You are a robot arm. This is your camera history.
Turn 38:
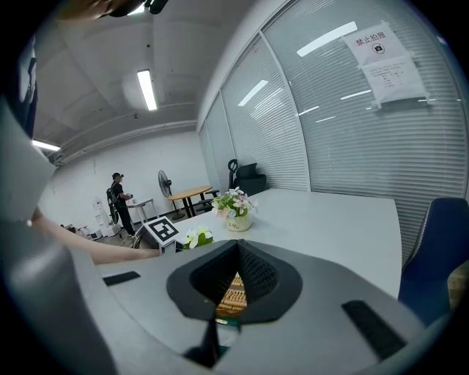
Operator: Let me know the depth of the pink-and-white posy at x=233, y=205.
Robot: 0.46 meters
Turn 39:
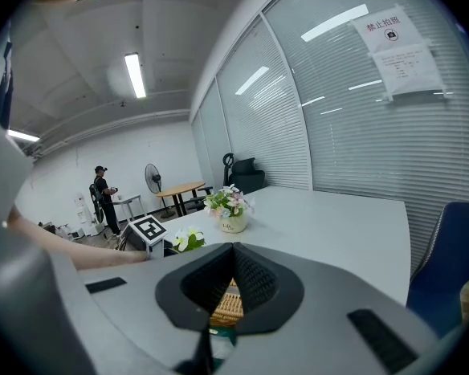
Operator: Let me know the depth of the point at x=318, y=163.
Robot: 0.70 meters
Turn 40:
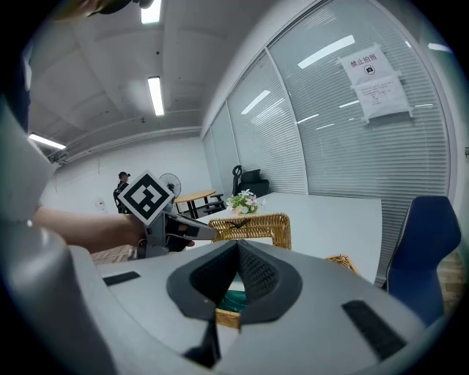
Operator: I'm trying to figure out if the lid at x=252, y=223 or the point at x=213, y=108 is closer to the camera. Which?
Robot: The lid at x=252, y=223
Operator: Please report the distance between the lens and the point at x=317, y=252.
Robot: 0.30 meters
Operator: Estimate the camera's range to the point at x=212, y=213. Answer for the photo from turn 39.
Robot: 0.51 meters
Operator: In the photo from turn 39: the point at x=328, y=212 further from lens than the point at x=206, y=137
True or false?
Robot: False
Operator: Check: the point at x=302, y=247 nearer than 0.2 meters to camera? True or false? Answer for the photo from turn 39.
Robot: False
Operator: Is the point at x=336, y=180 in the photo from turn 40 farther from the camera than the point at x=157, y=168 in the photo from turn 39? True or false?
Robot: False
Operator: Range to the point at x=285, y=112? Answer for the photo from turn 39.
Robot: 0.78 meters
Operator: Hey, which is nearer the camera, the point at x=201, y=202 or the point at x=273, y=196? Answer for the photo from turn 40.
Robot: The point at x=273, y=196
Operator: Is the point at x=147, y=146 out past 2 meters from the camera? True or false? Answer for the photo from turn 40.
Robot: True
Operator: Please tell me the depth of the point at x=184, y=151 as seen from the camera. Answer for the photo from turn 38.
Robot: 3.29 meters
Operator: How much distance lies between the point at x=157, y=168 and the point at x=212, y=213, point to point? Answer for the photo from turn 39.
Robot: 3.40 meters
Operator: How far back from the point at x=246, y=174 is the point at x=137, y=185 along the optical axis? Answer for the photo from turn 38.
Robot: 1.53 meters
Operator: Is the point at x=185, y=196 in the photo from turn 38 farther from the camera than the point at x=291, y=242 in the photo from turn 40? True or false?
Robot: True
